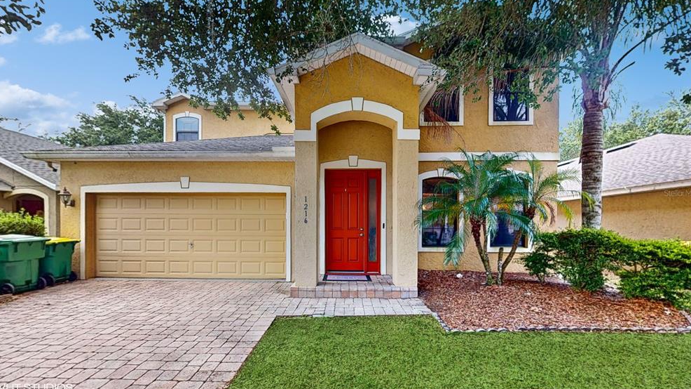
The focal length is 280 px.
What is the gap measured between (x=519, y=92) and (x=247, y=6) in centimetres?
601

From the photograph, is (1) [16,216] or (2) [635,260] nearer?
(2) [635,260]

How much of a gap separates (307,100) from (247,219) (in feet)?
11.9

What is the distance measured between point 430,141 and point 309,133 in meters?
3.73

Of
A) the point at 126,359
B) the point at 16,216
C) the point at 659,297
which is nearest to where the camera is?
the point at 126,359

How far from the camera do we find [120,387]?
10.0 feet

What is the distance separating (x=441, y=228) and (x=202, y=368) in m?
6.46

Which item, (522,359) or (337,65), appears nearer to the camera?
(522,359)

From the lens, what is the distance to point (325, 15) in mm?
4777

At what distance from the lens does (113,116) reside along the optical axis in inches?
778

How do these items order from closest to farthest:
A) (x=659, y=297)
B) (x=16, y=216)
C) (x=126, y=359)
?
(x=126, y=359) → (x=659, y=297) → (x=16, y=216)

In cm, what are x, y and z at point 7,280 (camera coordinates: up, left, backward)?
(-184, 727, -600)

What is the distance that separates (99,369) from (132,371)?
16.1 inches

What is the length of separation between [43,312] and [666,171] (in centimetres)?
1686

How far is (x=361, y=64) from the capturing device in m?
5.90

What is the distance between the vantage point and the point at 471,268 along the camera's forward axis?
7.88 metres

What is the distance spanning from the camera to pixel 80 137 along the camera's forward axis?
62.7ft

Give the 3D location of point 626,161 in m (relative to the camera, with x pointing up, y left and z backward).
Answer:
(1.42, -11.98, -12.20)

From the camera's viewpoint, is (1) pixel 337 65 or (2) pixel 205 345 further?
(1) pixel 337 65

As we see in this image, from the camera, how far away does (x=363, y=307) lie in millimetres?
5351

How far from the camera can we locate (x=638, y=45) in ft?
19.3

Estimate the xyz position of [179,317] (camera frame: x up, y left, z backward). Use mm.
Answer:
(-2153, 2908, -4938)

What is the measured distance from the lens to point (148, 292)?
643cm
